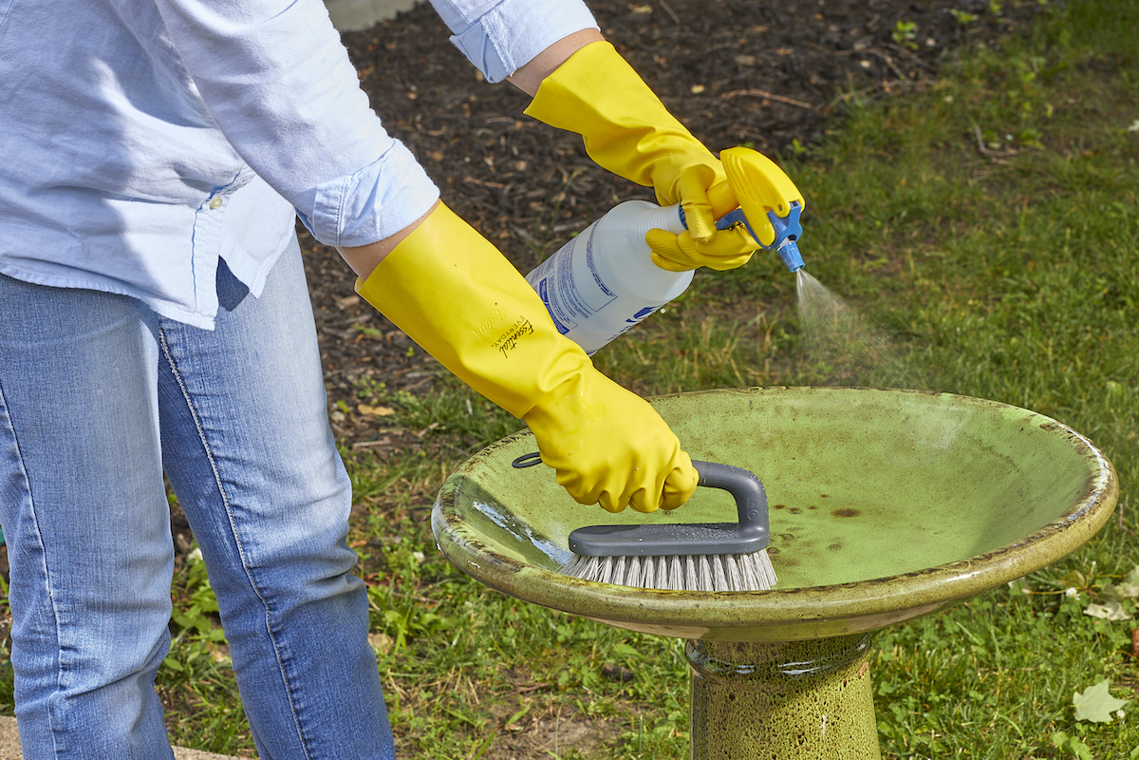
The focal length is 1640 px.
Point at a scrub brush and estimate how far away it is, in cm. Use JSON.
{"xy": [684, 544], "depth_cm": 118.8}
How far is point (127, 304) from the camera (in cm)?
124.7
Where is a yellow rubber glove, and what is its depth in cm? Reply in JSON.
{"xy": [528, 366], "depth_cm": 116.4}
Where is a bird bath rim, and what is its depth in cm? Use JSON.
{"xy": [779, 604], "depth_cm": 104.2}
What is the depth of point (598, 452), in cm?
116.9
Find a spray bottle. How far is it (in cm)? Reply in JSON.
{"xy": [625, 260], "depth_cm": 132.5}
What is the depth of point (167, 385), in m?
1.307
